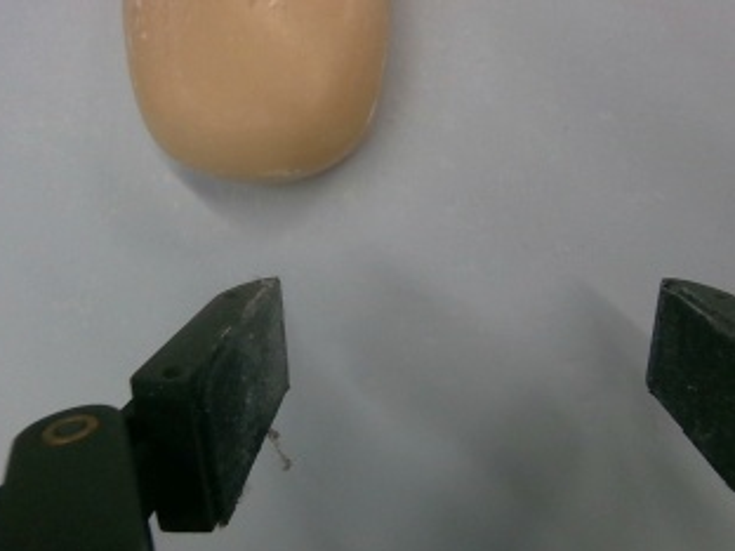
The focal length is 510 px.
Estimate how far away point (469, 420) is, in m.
0.114
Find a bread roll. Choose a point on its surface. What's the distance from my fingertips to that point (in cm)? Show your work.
Where the fingertips would meet: at (468, 312), depth ≈ 11.2 cm
Bread roll: at (257, 81), depth ≈ 10.2 cm
Forward = object depth − fingertip depth = 10.2 − 11.2 = -1.0 cm
Right of the fingertips ≈ -4.3 cm
Down from the fingertips ≈ -4.7 cm
Total distance = √(forward² + right² + down²) = √((-1.0)² + (-4.3)² + (-4.7)²) = 6.4 cm
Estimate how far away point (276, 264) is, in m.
0.120
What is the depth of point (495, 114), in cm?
12.1
